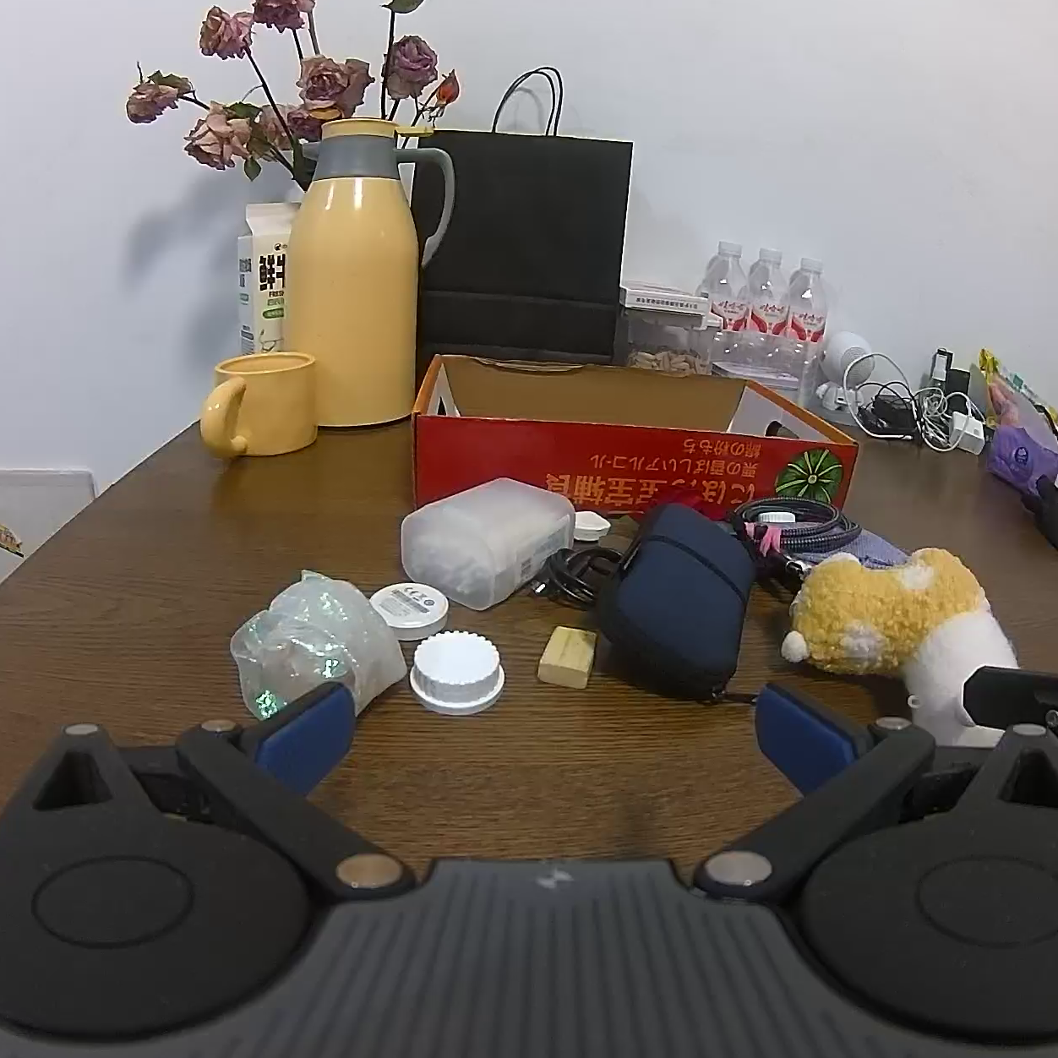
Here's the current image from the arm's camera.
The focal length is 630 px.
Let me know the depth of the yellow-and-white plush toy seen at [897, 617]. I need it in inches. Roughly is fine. 11in.
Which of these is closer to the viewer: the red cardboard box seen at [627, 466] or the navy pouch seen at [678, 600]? The navy pouch is in front.
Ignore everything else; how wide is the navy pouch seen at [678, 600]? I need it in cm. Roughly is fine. The navy pouch seen at [678, 600]: about 7cm.
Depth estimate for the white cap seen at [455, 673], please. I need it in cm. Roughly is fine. Looks like 26cm.
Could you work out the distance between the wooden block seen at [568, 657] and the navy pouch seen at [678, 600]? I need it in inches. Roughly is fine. roughly 2in
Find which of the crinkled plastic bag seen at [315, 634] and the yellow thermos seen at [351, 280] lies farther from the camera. That would be the yellow thermos.
